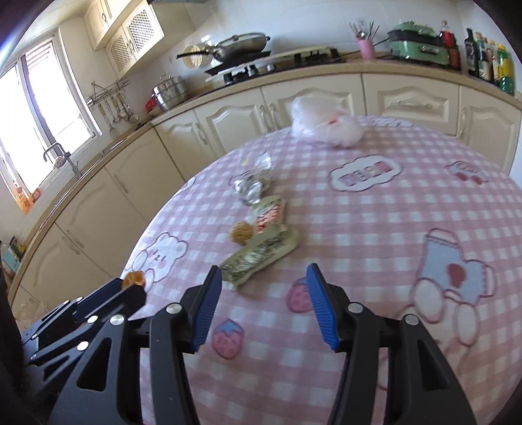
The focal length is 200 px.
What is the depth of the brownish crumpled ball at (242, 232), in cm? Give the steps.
True size: about 2.2 cm
Endpoints: (234, 242), (249, 224)
Size in the image = sqrt((249 - 234)^2 + (242 - 224)^2) = 23 px
Depth = focal length * true size / size in the image = 200 * 2.2 / 23 = 19.1 cm
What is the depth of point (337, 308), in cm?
7.8
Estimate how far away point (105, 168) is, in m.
0.841
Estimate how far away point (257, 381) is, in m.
0.098
